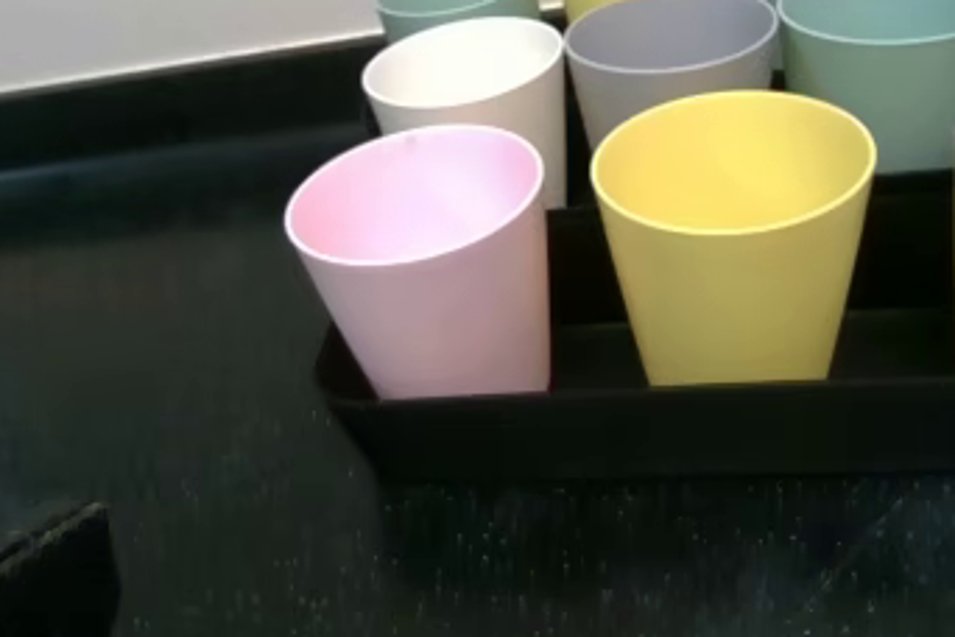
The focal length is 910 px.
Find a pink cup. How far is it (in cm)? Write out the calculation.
Position in the image: (414, 216)
Opposite edges: (412, 133), (422, 395)
Size in pixels = √((422 - 412)² + (395 - 133)²) = 262 px
Actual size ≈ 8.7 cm
Distance from the camera = focal length · actual size / size in pixels = 910 · 8.7 / 262 = 30.2 cm
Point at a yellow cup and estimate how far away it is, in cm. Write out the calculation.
Position in the image: (730, 177)
Opposite edges: (731, 94), (743, 381)
Size in pixels = √((743 - 731)² + (381 - 94)²) = 287 px
Actual size ≈ 8.9 cm
Distance from the camera = focal length · actual size / size in pixels = 910 · 8.9 / 287 = 28.2 cm
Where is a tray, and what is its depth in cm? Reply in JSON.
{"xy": [897, 417], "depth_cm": 24.8}
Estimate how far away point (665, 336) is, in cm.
26.4
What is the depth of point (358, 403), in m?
0.269
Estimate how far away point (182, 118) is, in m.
0.532
